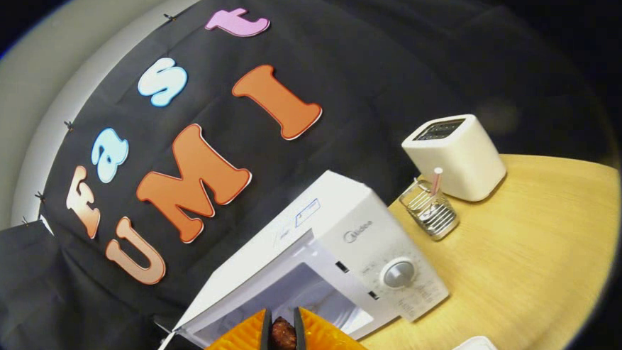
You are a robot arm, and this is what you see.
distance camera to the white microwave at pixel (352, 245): 0.218 m
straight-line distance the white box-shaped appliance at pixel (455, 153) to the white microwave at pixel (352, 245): 0.274 m
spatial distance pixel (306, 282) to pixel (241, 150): 0.467 m
